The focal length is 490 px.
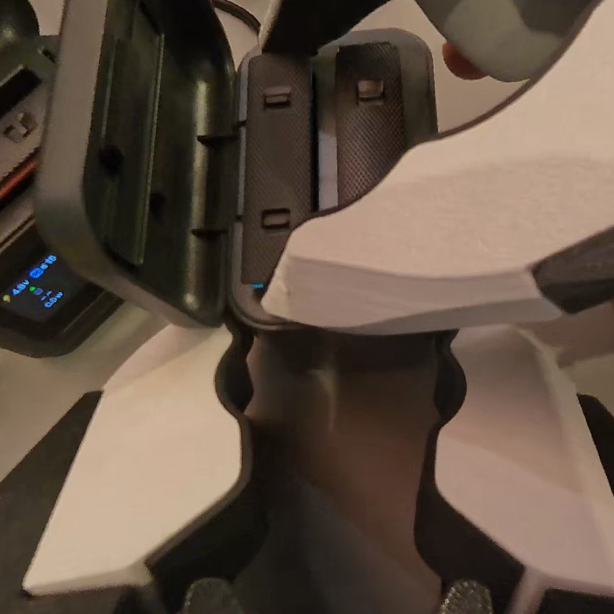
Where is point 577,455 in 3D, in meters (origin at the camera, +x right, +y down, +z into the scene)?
(0.044, 0.024, 0.074)

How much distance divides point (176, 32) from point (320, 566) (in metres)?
0.137

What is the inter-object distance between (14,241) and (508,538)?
0.399ft

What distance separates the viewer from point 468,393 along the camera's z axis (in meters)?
0.088

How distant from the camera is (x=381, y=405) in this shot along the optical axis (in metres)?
0.141

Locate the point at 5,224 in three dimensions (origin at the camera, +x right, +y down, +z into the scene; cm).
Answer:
(-7.0, -1.9, 12.3)

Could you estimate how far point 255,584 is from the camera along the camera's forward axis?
0.131 meters

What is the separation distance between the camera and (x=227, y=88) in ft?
0.418

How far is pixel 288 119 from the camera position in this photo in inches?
4.33

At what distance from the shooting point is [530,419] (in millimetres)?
81

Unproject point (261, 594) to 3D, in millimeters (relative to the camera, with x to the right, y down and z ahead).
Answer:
(-11, 78, 130)

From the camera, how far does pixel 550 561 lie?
5.9 centimetres

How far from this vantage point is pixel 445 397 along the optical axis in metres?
0.103

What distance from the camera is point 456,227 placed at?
61mm
